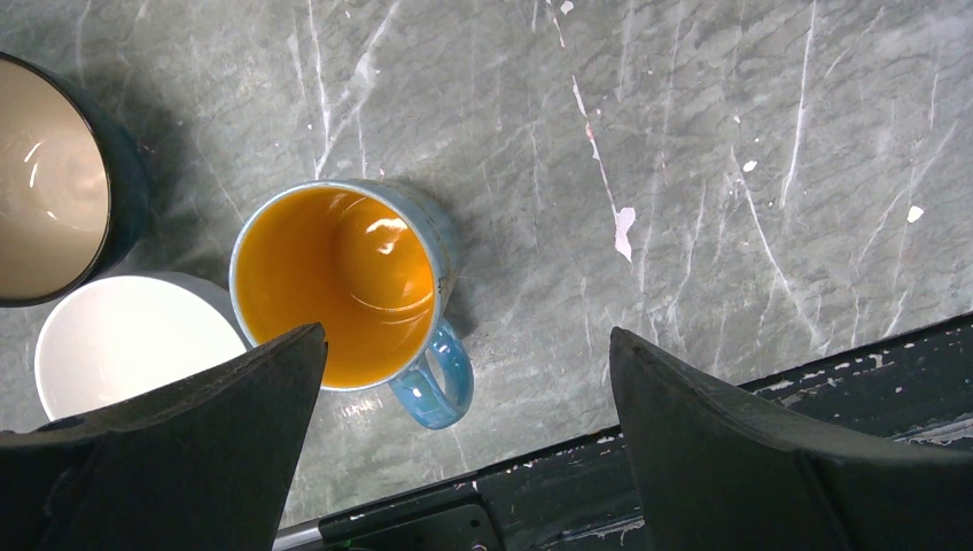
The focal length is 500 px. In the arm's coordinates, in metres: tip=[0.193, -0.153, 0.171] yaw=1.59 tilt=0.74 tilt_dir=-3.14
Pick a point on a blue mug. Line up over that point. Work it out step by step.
Blue mug: at (333, 240)
Going straight down, the gripper lands at: (472, 269)
Gap right in the picture ≈ -0.084 m
Gap up in the picture ≈ 0.018 m
Picture right, in the arm's axes = (cos(yaw), sin(yaw)) = (cos(1.59), sin(1.59)) = (-0.019, 1.000)
Picture up, in the arm's axes = (-sin(yaw), cos(yaw)) = (-1.000, -0.019)
Move = gap right × picture right + gap up × picture up = -0.084 × (-0.019, 1.000) + 0.018 × (-1.000, -0.019) = (-0.016, -0.084) m
Target = tip + move = (0.193, -0.153) + (-0.016, -0.084) = (0.177, -0.237) m
Distance to move = √((-0.016)² + (-0.084)²) = 0.086 m
Lined up before the move (within 0.02 m)? 0.086 ≥ 0.02, so no
